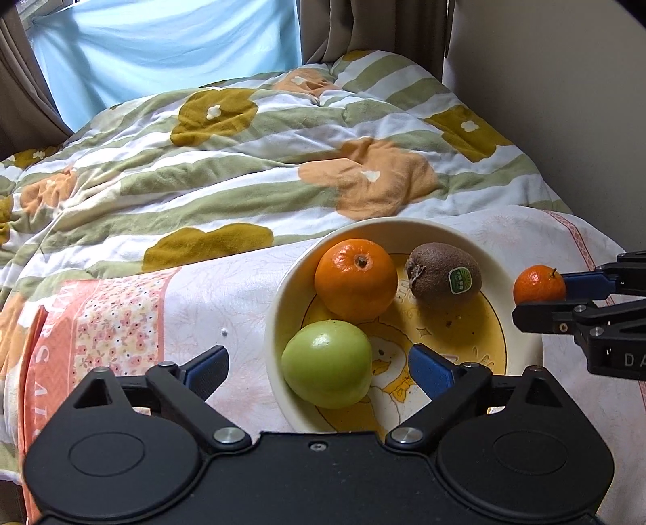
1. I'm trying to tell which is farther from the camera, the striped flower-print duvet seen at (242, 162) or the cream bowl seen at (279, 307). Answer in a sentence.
I think the striped flower-print duvet.
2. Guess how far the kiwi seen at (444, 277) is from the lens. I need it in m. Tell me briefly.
Estimated at 0.192 metres.
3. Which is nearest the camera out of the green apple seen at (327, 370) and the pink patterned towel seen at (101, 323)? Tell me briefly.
The green apple, I think.
